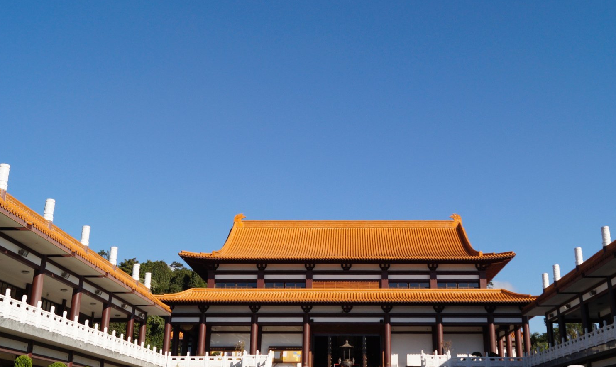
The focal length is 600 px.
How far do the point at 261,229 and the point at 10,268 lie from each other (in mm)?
23325

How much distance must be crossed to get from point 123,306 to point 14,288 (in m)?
6.70

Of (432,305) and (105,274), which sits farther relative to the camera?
(432,305)

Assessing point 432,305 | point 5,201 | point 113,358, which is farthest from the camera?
point 432,305

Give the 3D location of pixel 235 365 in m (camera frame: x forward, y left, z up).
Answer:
(34.60, 4.09, -10.32)

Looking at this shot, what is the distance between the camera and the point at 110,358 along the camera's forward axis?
97.9 feet

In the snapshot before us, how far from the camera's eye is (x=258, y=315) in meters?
40.0

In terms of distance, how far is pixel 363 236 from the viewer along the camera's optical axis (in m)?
47.7

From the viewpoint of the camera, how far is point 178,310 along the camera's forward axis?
40.5m

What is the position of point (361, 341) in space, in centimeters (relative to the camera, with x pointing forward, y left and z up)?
(4168, -374, -1090)

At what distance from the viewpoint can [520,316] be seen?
3866cm

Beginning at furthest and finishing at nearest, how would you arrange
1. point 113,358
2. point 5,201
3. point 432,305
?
point 432,305 → point 113,358 → point 5,201

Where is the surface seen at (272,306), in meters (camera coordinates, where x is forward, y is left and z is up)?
(40.13, 2.31, -8.09)

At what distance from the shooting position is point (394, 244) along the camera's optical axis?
151 feet

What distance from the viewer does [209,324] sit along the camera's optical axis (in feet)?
133

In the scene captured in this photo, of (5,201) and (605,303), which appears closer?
(5,201)

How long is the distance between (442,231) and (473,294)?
10.00 metres

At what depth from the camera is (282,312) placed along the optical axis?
40.0 meters

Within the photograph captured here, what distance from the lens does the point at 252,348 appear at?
1505 inches

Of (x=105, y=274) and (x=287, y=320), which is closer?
(x=105, y=274)

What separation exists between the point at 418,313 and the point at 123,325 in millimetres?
34445

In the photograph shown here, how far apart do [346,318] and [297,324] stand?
327cm

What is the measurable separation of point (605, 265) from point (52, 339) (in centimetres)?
2372
